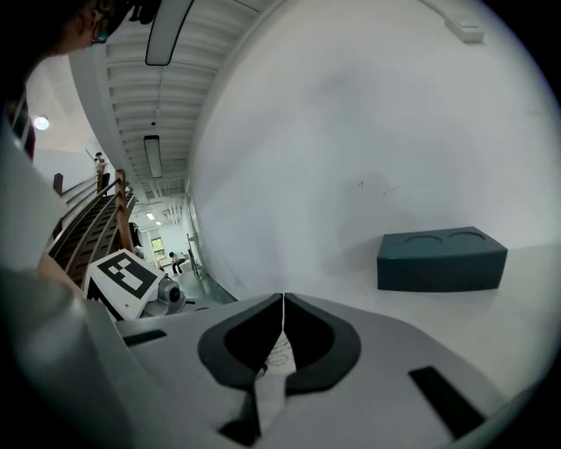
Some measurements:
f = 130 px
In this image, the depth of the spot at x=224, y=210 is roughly 1.037 m.
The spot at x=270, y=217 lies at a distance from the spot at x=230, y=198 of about 0.440 m.
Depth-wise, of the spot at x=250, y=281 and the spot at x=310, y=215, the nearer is the spot at x=310, y=215.
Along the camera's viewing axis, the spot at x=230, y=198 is 0.897 m out.
